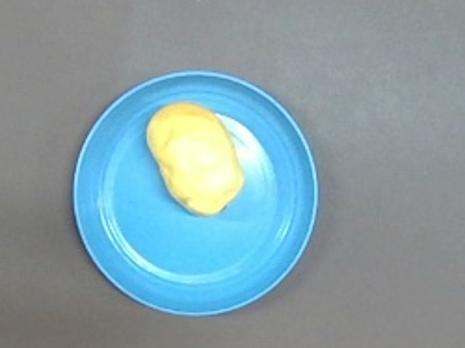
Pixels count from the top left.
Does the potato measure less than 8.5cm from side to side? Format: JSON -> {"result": true}
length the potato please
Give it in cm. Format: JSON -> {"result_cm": 9}
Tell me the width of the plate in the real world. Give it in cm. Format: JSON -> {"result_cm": 20}
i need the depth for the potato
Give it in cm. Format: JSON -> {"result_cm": 55}
